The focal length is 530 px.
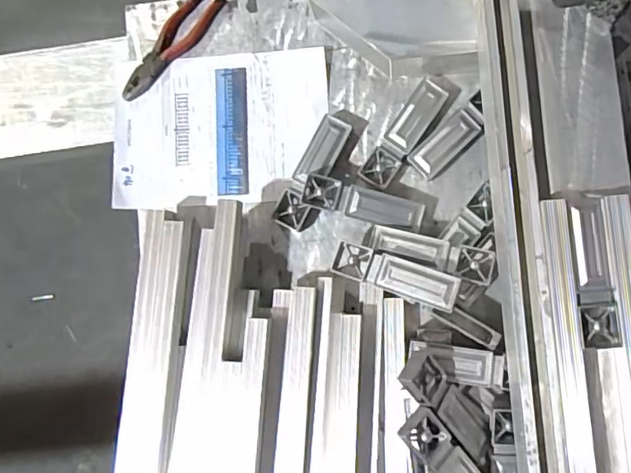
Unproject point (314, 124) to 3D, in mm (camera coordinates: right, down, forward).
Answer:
(2, -152, 716)

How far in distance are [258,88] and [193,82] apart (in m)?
0.087

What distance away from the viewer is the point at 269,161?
28.49 inches

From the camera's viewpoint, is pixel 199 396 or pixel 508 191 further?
pixel 199 396

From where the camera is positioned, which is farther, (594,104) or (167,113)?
(167,113)

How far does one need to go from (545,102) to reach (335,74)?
0.949 feet

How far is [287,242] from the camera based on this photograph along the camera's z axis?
28.11 inches

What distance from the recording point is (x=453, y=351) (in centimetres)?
62.6

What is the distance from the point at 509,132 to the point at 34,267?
1.232m

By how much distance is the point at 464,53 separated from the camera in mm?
630

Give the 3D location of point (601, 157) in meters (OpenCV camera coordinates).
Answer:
(0.316, -0.087, 0.543)

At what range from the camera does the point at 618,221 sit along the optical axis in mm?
519

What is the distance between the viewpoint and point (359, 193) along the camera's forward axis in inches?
26.21

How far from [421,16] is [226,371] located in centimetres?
49.4

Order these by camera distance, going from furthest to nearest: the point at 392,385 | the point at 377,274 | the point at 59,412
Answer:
1. the point at 59,412
2. the point at 392,385
3. the point at 377,274

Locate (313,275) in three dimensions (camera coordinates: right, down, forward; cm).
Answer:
(0.2, 5.0, 70.9)

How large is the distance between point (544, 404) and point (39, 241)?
4.069 ft

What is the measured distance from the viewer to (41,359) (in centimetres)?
138.5

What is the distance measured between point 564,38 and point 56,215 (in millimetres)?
1212

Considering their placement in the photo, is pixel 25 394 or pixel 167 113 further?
pixel 25 394

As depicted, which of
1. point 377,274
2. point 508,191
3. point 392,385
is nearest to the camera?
point 508,191

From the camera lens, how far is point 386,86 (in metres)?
0.706

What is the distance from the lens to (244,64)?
2.405 feet
